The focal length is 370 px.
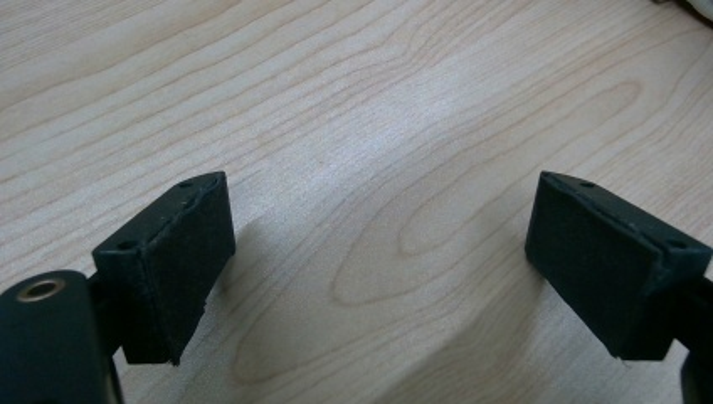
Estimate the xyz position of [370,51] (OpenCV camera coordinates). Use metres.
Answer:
(0.005, -0.054, 0.130)

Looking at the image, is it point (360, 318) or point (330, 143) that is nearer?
point (360, 318)

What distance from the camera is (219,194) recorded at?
8.2 centimetres

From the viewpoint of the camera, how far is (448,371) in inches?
3.53

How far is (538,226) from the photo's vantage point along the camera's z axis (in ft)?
0.289

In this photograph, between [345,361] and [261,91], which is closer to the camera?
[345,361]

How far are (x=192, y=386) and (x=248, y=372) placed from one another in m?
0.013

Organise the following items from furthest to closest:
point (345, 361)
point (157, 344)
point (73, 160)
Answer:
1. point (73, 160)
2. point (345, 361)
3. point (157, 344)

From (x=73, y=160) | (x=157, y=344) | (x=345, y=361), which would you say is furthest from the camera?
(x=73, y=160)

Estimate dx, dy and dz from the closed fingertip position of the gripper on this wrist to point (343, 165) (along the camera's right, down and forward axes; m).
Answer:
(-0.014, -0.013, 0.001)

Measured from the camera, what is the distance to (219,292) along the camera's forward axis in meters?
0.097

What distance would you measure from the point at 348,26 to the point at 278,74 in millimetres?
34

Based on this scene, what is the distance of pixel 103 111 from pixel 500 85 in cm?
13.3

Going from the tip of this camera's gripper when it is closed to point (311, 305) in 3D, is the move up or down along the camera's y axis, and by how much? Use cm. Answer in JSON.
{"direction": "down", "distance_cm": 2.5}

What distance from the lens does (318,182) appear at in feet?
0.361

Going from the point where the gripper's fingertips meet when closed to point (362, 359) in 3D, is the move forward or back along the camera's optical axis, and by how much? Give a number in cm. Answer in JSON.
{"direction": "back", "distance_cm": 2.1}

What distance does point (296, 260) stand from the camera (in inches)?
3.95

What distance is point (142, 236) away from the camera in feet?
0.198

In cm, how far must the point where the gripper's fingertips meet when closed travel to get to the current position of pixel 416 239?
1.4

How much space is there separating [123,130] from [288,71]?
0.056 m

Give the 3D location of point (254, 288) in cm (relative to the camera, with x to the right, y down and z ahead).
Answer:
(-2.7, 2.3, 9.7)

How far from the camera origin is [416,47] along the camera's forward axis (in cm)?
13.1

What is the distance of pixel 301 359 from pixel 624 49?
0.503ft

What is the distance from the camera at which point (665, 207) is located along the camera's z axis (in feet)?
0.357

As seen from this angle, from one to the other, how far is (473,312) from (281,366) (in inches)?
2.00

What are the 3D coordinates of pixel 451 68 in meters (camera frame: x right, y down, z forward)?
(0.033, -0.047, 0.128)
